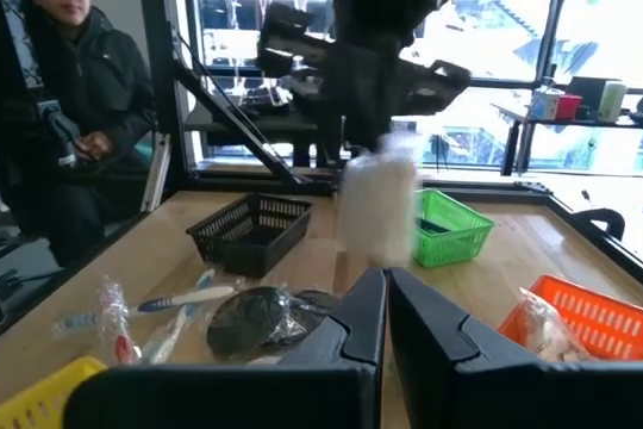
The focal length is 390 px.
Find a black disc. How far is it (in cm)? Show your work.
Position in the image: (247, 317)
Edges: (209, 342), (288, 297)
Size in the image = √((288 − 209)² + (342 − 297)²) = 91 px
True size ≈ 8.8 cm
Distance from the camera = focal length × true size ÷ size in the image = 390 × 8.8 ÷ 91 = 37.7 cm
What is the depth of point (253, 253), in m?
0.459
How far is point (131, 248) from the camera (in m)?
0.529
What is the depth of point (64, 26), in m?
1.175
